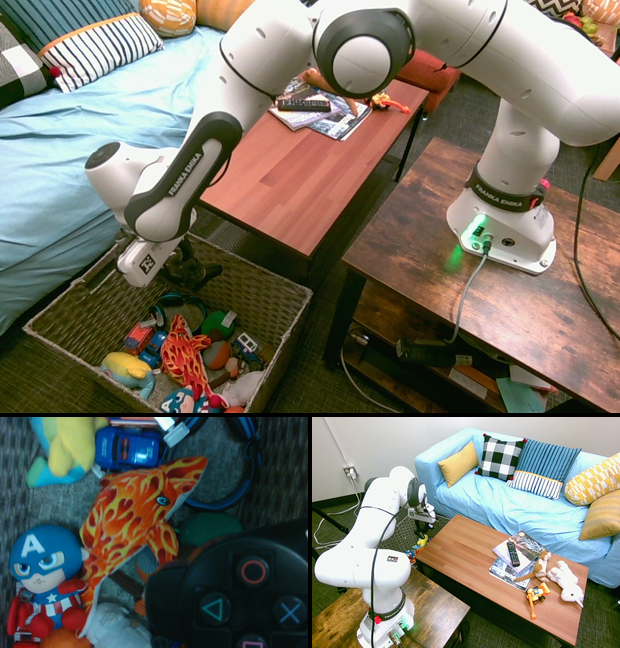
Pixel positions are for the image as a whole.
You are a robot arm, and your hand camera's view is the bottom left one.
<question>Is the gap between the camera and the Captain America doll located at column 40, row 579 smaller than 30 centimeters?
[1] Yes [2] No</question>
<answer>2</answer>
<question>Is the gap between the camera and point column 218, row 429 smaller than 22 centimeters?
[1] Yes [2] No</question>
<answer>2</answer>
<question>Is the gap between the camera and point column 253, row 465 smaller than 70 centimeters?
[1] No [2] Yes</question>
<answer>2</answer>
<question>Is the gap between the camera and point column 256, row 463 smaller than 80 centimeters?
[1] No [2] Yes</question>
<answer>2</answer>
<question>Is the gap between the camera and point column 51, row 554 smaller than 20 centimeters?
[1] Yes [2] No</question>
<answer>2</answer>
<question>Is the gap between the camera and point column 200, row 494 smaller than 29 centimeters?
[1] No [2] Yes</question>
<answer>1</answer>
